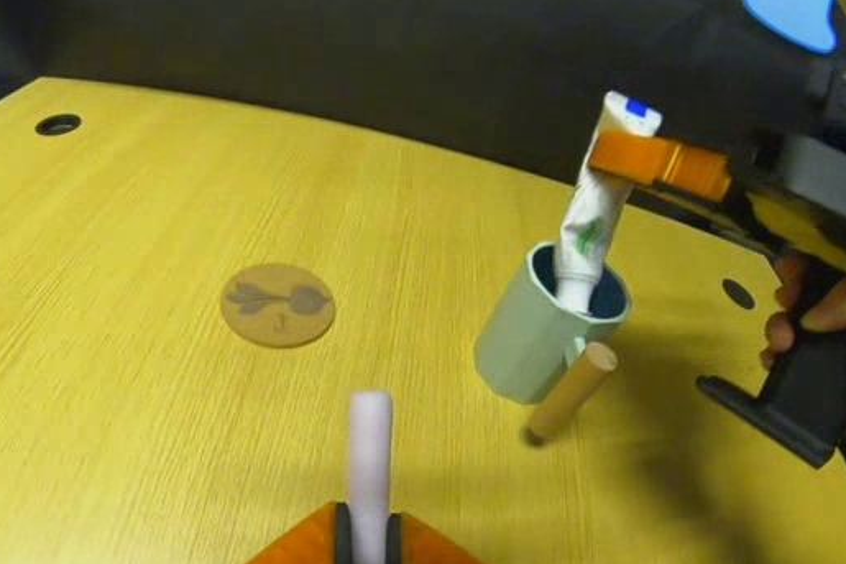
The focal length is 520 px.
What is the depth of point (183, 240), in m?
0.421
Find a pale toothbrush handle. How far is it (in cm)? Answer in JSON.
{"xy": [367, 459], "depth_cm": 13.8}
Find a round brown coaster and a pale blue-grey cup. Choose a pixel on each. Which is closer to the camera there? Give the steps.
Round brown coaster: pixel (278, 303), depth ≈ 39.8 cm
Pale blue-grey cup: pixel (533, 334), depth ≈ 33.9 cm
Depths: 33.9 < 39.8
Answer: pale blue-grey cup
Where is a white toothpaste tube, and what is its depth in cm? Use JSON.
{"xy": [592, 214], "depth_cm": 29.4}
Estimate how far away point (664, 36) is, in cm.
48.3
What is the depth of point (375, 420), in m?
0.141
